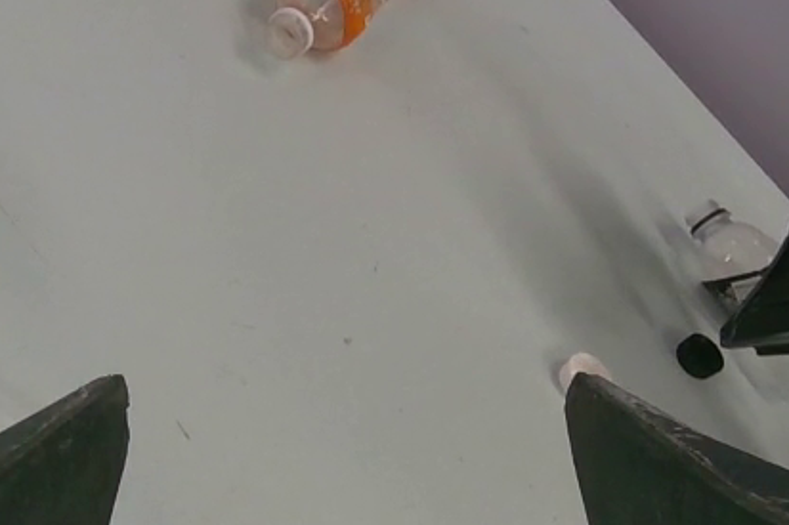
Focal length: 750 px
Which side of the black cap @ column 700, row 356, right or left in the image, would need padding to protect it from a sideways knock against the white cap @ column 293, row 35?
left
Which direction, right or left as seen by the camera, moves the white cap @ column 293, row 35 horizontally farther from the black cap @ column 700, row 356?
left
